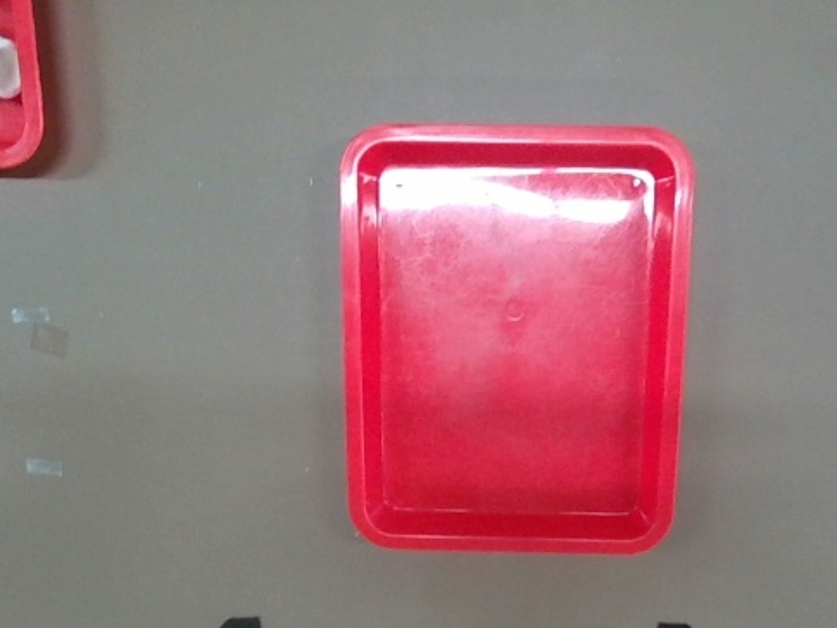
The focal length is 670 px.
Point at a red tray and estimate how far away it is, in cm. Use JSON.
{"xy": [515, 257], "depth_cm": 53.6}
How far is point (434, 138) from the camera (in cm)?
49.9
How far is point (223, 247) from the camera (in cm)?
54.1
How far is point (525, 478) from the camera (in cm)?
56.8
